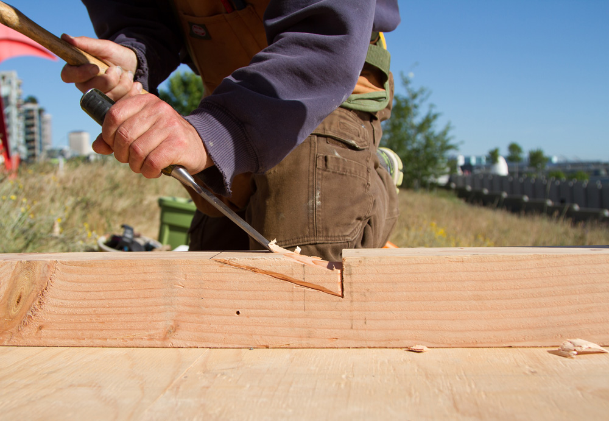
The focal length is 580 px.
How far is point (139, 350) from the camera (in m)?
0.564
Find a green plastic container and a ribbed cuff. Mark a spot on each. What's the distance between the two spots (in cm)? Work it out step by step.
Green plastic container: pixel (175, 220), depth: about 172.2 cm
Ribbed cuff: pixel (223, 146), depth: about 62.1 cm
Difference in the image plane: about 31.3 cm
Depth difference = 172.2 - 62.1 = 110.1 cm
Distance = sqrt(difference in the image plane^2 + depth difference^2) = sqrt(31.3^2 + 110.1^2) = 114.5 cm
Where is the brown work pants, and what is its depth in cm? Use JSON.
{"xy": [317, 195], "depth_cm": 77.5}
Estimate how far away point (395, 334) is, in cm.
55.0
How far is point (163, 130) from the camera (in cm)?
57.1
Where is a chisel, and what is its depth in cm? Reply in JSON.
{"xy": [175, 171], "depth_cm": 58.3}
